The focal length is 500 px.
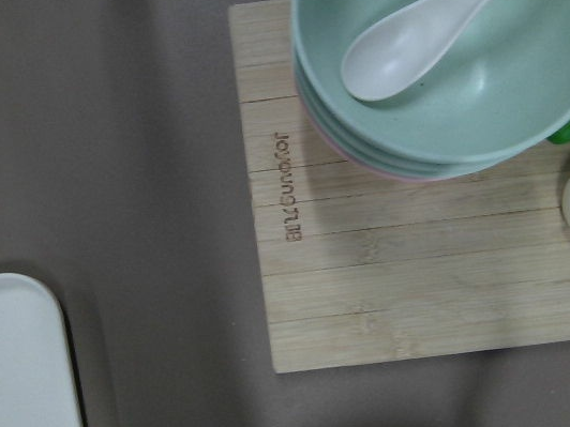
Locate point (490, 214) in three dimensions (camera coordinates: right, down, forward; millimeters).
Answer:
(129, 1, 316)

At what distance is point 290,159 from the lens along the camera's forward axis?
1.034ft

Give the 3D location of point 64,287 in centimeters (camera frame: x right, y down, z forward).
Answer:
(-14.9, 5.0, 33.0)

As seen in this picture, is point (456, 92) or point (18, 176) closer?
point (456, 92)

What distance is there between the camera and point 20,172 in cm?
33.0

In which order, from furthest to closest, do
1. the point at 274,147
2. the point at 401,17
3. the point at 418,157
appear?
the point at 274,147, the point at 401,17, the point at 418,157

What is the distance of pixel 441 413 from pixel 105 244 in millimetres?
252

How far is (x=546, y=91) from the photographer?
0.23 meters

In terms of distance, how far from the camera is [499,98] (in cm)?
24.9

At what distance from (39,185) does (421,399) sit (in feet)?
0.96

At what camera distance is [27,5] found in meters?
0.33

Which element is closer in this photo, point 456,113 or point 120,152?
point 456,113

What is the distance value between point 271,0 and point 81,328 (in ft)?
0.83

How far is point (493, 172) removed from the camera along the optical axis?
0.32 m

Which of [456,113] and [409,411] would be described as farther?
[409,411]

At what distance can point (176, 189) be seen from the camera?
1.086 feet

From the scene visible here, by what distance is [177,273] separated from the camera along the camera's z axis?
13.01 inches

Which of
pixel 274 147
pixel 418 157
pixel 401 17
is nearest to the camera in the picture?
pixel 418 157

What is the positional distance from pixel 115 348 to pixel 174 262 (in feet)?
0.23

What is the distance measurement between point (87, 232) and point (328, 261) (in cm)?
16.3

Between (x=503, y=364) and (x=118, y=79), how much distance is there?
31.9 cm

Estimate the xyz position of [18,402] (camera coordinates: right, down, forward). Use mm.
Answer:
(-180, 129, 328)

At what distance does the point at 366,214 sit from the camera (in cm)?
31.5
